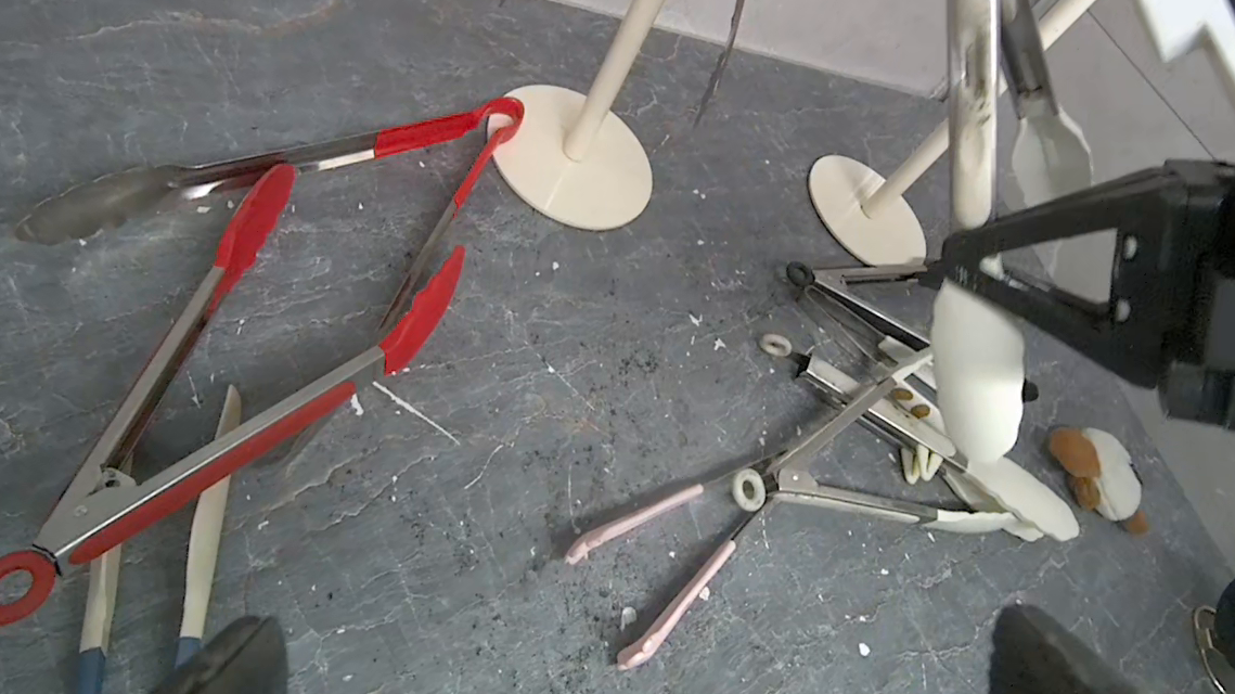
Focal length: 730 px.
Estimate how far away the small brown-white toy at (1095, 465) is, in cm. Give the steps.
Actual size: about 9.5 cm
Endpoints: (1074, 428), (1133, 531)
Apparent size = sqrt((1133 - 1074)^2 + (531 - 428)^2) = 119 px
Depth = focal length * actual size / apparent size = 730 * 9.5 / 119 = 58.3 cm
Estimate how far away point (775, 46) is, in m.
0.84
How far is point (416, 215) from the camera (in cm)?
48.2
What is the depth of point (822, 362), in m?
0.54
